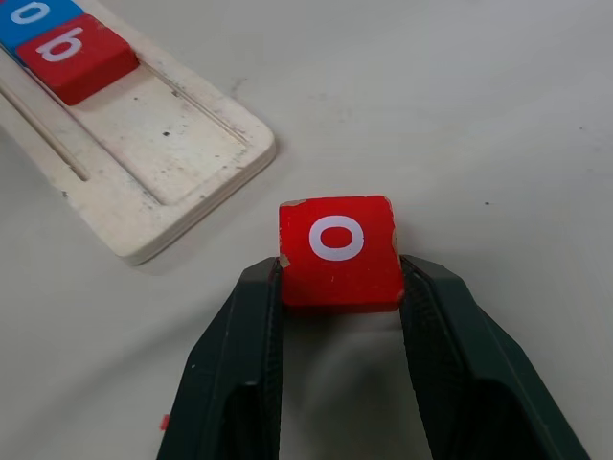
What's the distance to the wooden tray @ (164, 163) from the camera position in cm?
12.0
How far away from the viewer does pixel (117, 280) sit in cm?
10.2
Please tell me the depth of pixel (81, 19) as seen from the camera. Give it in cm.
14.3
